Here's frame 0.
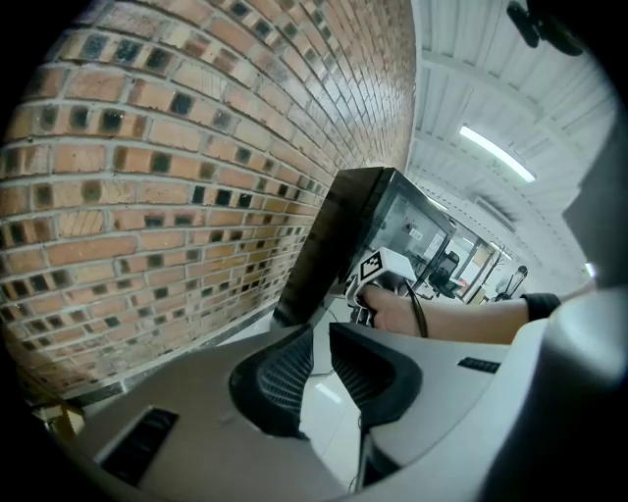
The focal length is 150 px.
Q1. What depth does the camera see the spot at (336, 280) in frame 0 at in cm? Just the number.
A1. 41.5

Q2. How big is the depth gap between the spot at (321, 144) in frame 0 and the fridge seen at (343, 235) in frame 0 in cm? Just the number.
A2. 10.7

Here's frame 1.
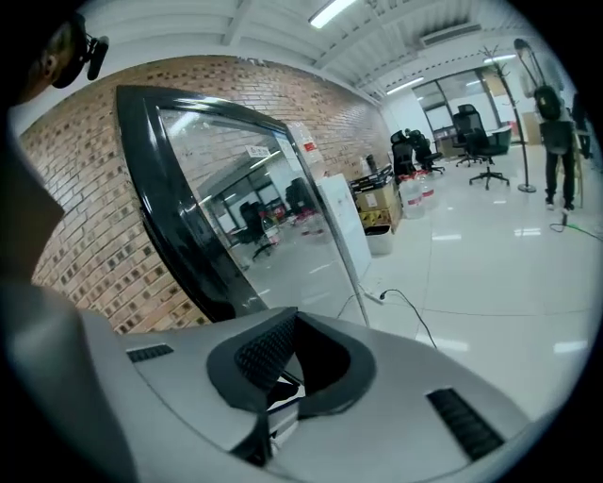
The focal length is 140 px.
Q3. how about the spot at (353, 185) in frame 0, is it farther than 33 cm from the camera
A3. Yep

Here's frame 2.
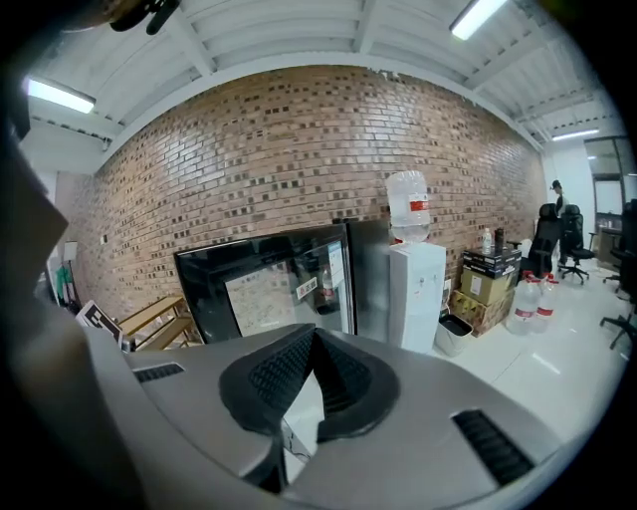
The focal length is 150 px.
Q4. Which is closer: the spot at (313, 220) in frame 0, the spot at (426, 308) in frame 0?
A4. spot at (426, 308) in frame 0

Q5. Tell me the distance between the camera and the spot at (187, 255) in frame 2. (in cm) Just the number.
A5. 12.0

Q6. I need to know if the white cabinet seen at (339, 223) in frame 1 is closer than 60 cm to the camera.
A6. Nope

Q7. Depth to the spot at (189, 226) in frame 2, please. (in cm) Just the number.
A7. 95.4

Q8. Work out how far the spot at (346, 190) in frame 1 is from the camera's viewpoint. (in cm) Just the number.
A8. 103.3

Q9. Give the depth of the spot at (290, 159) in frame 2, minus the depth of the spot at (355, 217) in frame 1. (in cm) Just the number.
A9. -16.4

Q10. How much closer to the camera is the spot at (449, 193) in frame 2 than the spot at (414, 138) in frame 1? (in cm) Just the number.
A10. 139.1

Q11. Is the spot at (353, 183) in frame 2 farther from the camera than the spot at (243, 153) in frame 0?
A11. Yep

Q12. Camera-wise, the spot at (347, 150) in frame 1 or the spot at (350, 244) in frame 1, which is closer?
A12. spot at (350, 244) in frame 1

